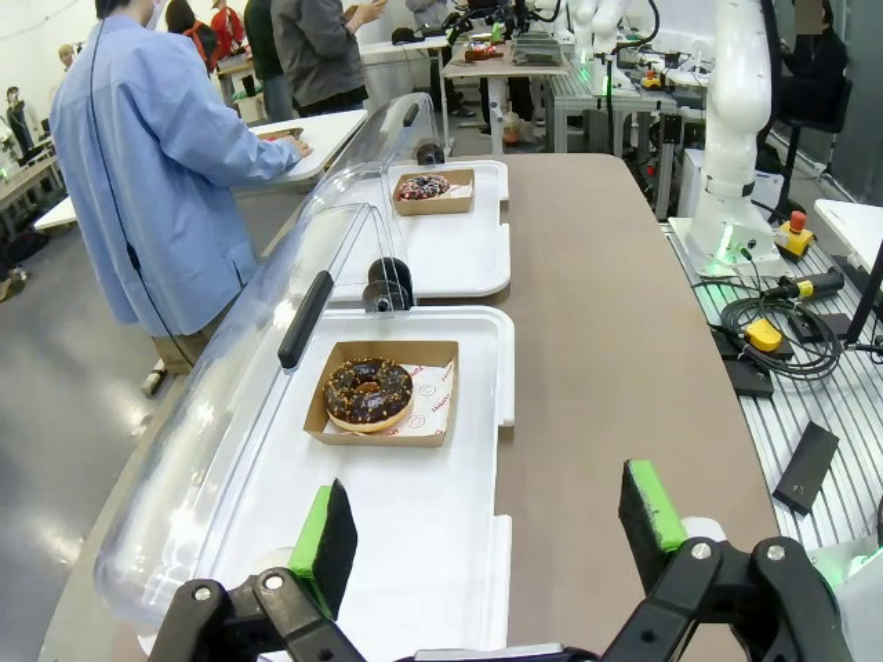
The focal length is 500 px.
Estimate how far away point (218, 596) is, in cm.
9.0
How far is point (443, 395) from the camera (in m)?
0.520
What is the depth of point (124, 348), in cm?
207.7
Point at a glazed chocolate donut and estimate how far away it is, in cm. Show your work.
Position in the image: (369, 392)
Opposite edges: (324, 395), (411, 395)
Apparent size = 411 − 324 = 87 px
Real size ≈ 8.8 cm
Depth = focal length × real size ÷ apparent size = 500 × 8.8 ÷ 87 = 50.6 cm
